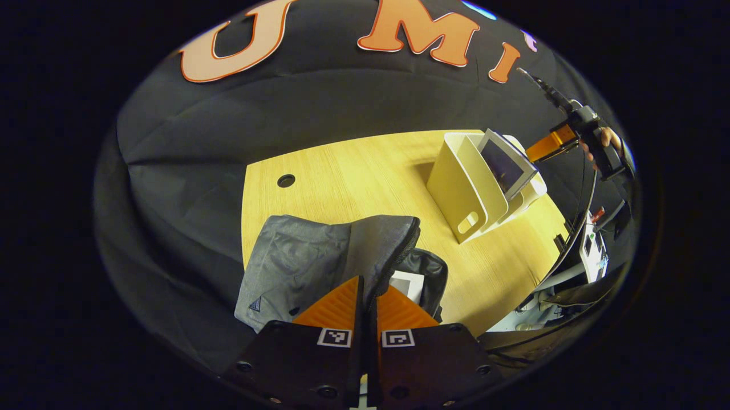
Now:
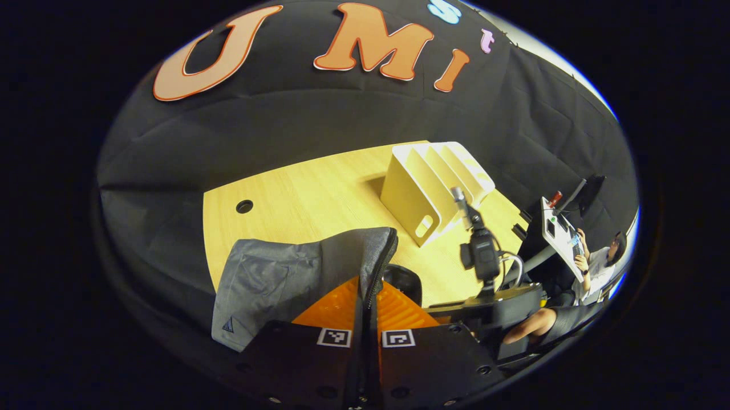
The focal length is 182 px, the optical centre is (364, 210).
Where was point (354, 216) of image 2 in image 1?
[397, 200]
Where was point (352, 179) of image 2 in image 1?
[400, 162]
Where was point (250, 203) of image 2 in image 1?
[292, 177]
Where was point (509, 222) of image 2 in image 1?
[553, 231]
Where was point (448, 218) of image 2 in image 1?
[494, 218]
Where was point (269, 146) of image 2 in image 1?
[315, 123]
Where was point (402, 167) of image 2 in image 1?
[453, 156]
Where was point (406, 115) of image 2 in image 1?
[461, 101]
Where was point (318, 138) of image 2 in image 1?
[367, 117]
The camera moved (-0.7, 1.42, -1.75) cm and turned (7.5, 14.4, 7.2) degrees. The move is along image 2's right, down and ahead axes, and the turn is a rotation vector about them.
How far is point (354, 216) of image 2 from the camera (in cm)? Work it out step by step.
Match in image 1: (397, 200)
Lens distortion: small
With the camera's turn undone = (397, 200) rotated by (-7.5, -14.4, -7.2) degrees = (351, 223)
Shift in y = 223 − 216 = 7 px, too small to triangulate
Depth by eye ≈ 50.6 cm
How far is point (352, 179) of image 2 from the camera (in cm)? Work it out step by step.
Match in image 1: (400, 162)
Lens distortion: too large to triangulate
Depth by eye ≈ 61.3 cm
